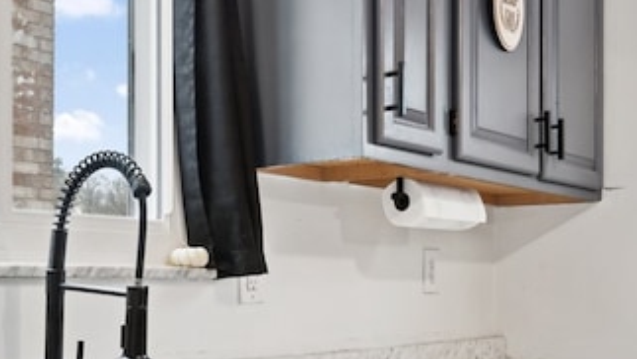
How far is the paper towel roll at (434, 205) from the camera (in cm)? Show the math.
Endpoints: (381, 201), (486, 213)
Physical size: about 26.4 cm
Size in pixels = sqrt((486 - 381)^2 + (213 - 201)^2) = 106 px
Focal length: about 860 px
Depth = focal length * physical size / size in pixels = 860 * 26.4 / 106 = 214.2 cm
